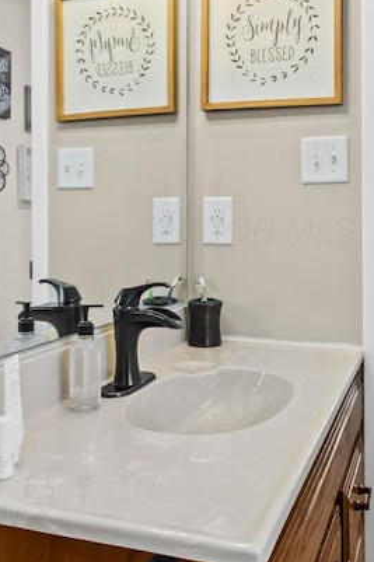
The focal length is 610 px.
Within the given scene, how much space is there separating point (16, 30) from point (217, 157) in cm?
71

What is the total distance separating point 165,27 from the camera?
159cm

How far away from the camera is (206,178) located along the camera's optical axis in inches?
67.1

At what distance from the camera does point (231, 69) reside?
63.9 inches

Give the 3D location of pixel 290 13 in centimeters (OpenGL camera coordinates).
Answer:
(28, 72, -153)

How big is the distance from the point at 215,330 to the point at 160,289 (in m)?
0.18

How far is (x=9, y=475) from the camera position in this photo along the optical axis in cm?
86

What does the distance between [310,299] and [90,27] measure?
0.86 metres

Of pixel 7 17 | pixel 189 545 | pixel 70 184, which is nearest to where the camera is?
pixel 189 545

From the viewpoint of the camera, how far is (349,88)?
4.93 ft

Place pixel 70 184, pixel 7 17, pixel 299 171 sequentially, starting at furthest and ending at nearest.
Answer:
pixel 299 171
pixel 70 184
pixel 7 17

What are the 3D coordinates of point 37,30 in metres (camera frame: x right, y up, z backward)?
(-0.28, 0.48, -1.16)

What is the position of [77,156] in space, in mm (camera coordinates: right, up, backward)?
(-236, 283, -1365)

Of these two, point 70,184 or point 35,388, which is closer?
point 35,388

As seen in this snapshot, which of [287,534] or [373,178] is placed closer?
[287,534]

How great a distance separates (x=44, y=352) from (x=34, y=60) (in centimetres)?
54

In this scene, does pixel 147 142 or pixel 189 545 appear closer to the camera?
pixel 189 545

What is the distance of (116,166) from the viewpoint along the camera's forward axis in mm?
1502

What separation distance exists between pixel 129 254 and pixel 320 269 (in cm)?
49

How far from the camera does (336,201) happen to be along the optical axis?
60.5 inches

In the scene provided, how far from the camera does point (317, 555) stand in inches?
37.6

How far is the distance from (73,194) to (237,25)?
0.69m

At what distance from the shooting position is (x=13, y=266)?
1097 mm
